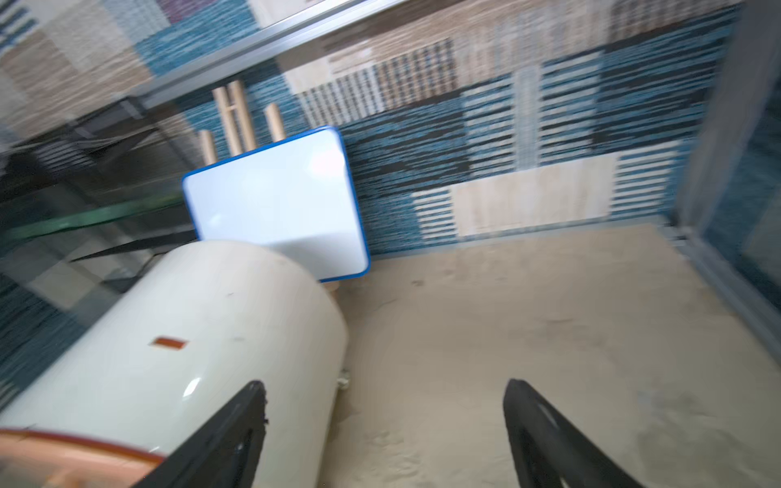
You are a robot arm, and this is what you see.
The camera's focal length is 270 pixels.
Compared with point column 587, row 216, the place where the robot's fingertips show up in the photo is lower.
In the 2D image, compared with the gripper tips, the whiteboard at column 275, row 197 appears higher.
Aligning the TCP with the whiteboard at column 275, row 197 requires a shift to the left.
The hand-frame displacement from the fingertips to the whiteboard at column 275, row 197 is 18.0 cm left, 4.7 cm down and 35.6 cm forward.
